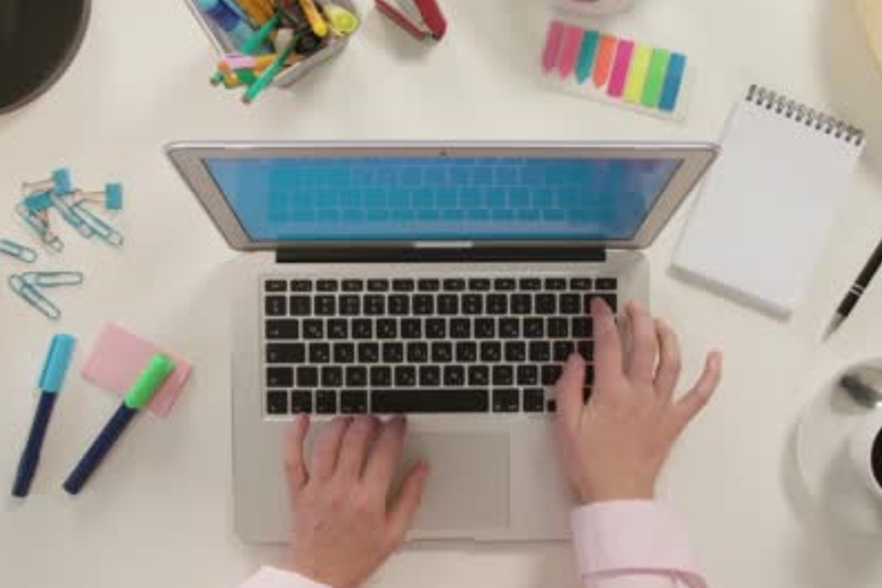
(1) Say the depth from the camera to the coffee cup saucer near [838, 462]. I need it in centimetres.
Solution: Approx. 75.3 centimetres.
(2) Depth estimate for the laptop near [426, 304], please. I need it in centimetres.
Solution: Approx. 74.8 centimetres.
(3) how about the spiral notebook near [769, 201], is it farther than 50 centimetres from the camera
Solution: Yep.
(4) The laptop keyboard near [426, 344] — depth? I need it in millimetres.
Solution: Approx. 748 millimetres.
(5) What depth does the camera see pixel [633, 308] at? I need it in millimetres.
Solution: Approx. 743 millimetres.
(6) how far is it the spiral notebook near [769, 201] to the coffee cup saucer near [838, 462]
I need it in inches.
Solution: Approx. 7.9 inches.
